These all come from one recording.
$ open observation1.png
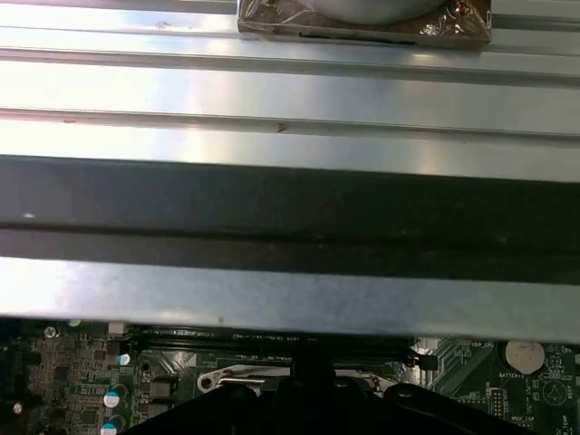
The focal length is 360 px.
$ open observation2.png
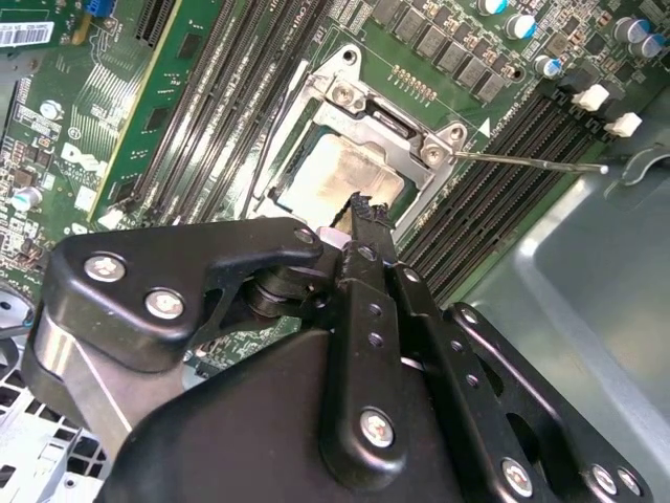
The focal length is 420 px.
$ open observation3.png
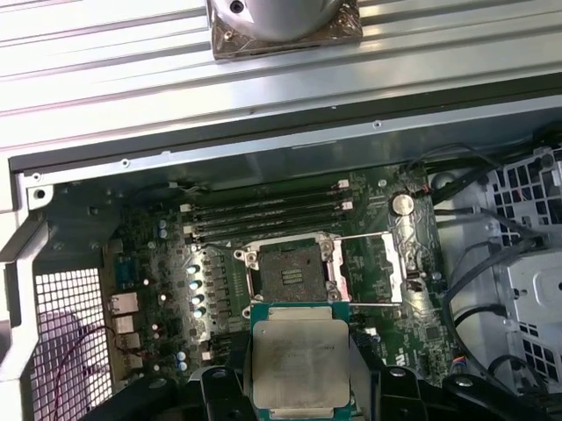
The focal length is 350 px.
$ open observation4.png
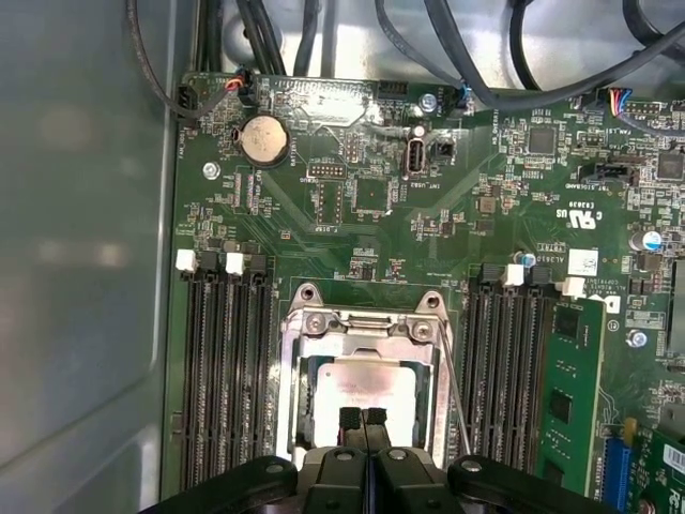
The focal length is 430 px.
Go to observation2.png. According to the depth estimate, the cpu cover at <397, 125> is seventeen centimetres from the camera.
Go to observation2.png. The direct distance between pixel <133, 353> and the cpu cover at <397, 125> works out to fourteen centimetres.
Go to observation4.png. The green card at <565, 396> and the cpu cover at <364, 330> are nine centimetres apart.
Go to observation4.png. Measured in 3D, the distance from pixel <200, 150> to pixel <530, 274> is fifteen centimetres.
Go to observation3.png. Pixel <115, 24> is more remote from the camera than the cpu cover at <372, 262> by five centimetres.
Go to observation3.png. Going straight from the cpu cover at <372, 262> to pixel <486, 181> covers fourteen centimetres.
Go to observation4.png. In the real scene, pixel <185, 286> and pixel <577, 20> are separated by twenty-two centimetres, point to point.
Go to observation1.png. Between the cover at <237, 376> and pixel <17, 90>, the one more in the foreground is the cover at <237, 376>.
